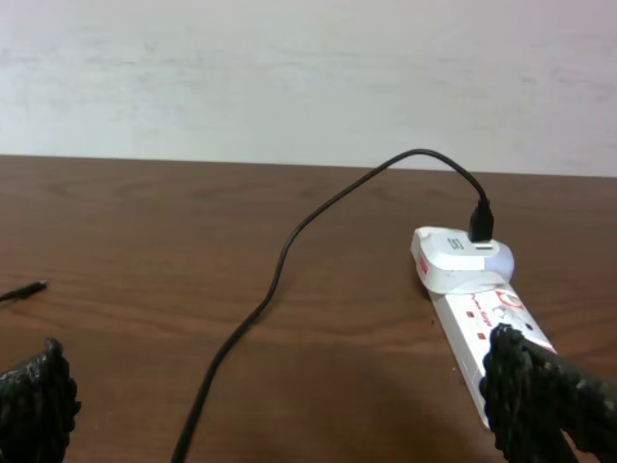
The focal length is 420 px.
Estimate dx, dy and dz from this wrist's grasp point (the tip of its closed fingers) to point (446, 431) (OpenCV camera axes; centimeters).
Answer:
(9.6, 9.2, 17.8)

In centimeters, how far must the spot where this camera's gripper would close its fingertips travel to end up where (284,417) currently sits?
19.6

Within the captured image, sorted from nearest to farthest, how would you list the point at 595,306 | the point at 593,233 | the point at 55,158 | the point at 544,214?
the point at 595,306 → the point at 593,233 → the point at 544,214 → the point at 55,158

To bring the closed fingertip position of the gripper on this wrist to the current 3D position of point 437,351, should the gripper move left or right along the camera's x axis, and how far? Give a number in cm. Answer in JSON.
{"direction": "right", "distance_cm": 10.7}

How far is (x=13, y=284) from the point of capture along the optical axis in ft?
1.171

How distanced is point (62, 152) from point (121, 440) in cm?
50.6

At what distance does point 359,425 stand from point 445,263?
14.0cm

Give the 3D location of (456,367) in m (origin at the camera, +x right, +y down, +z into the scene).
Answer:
(0.108, 0.100, 0.318)

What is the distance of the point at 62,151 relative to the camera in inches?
23.61

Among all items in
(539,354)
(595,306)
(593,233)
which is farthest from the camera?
(593,233)

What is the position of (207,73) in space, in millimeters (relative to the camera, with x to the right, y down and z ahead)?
(-137, -213, 551)

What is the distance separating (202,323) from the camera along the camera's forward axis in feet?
1.103

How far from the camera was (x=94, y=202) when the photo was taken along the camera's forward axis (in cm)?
49.3

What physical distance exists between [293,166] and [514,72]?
12.38 inches

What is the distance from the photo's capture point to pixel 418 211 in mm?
519

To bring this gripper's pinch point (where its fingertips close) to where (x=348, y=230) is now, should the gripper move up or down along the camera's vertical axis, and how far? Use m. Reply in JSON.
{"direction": "up", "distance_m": 0.035}

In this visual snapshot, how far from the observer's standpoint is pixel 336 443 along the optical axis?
0.850ft

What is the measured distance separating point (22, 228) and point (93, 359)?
0.769ft

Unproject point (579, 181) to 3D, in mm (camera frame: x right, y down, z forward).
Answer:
(381, -70, 626)

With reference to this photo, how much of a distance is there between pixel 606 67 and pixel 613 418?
0.646m

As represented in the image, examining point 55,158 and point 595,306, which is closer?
point 595,306

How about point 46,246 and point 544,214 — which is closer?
point 46,246

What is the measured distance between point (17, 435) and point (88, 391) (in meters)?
0.236

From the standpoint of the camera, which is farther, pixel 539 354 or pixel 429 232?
pixel 429 232

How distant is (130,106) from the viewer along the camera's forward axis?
0.569 meters

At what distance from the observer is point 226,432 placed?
25.8cm

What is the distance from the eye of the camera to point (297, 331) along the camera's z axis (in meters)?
0.336
